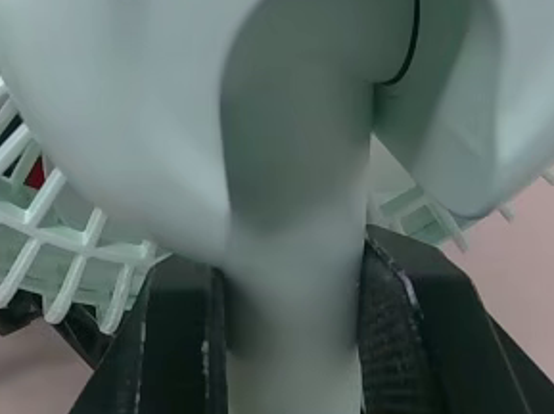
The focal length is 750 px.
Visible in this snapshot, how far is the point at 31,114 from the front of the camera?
0.06m

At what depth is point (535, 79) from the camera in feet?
0.21

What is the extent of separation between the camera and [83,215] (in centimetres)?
9.5

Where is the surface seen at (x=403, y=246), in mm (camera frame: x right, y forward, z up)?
(13, 80, -4)

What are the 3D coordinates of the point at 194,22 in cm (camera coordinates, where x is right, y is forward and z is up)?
(-0.6, 5.5, 1.4)

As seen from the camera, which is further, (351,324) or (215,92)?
(351,324)

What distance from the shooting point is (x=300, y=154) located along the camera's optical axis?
71mm

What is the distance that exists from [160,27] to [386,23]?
2.1 centimetres

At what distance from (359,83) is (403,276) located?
0.02m

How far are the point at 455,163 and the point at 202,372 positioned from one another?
3.0 cm

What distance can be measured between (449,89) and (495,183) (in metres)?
0.01

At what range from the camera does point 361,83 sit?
69 mm

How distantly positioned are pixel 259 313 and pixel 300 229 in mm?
12

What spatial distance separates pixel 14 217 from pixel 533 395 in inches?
2.42

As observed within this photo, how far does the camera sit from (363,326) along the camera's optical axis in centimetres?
8.6

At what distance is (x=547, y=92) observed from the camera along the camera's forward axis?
0.06 m

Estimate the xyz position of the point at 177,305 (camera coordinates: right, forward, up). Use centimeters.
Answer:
(-0.9, 6.8, -0.9)

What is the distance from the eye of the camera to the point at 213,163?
62 mm

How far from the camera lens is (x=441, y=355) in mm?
66
